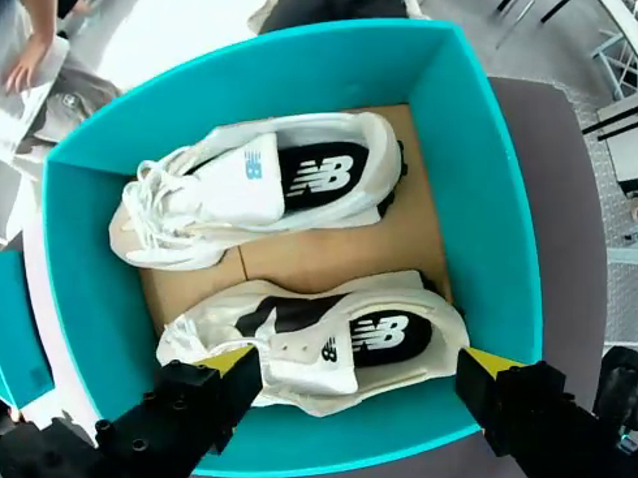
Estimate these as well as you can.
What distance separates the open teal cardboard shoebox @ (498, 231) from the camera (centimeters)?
Approximately 16.3 centimeters
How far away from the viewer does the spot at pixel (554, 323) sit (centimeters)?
Approximately 26.2 centimeters
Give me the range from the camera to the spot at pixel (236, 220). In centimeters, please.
Approximately 18.1 centimeters
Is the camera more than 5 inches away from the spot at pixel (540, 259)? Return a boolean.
True
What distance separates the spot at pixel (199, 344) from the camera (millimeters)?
Approximately 187 millimeters
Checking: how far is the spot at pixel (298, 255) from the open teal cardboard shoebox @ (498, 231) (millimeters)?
Approximately 183 millimeters
